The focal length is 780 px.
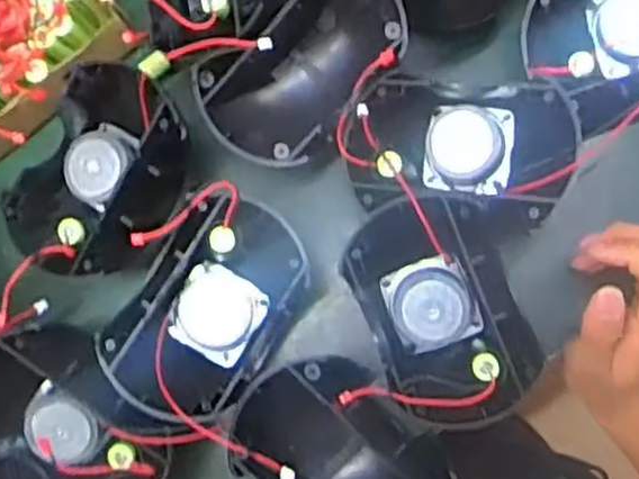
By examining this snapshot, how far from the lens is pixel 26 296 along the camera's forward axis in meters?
0.494

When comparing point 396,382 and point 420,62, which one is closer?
point 396,382

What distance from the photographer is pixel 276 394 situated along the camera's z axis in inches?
19.66

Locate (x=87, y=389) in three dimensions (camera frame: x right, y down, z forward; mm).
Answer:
(-140, 91, 472)

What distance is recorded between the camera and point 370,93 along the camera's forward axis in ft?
1.531

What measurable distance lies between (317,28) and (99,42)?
0.144 meters

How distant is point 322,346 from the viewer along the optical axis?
1.659ft

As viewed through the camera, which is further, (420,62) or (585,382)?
(420,62)

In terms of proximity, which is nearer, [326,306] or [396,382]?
[396,382]

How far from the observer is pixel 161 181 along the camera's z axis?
49.5 centimetres

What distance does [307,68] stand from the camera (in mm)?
530

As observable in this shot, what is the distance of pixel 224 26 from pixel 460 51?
149 mm

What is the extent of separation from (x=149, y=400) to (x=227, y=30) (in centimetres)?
22.6

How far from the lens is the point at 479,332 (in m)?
0.480

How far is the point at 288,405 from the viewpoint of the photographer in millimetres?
499

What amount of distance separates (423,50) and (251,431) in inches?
10.60

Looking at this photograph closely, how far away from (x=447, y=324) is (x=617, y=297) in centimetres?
9.6

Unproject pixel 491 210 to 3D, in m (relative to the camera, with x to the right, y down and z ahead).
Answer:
(0.096, -0.016, 0.436)

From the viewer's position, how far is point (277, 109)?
50.5cm

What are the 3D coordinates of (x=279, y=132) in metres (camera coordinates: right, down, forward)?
(-0.026, -0.070, 0.509)

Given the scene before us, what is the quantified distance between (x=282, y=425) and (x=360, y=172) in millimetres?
169
